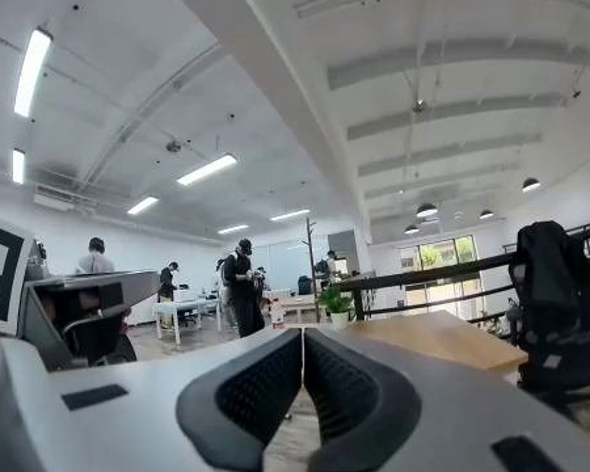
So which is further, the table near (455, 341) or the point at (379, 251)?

The point at (379, 251) is the farther one.

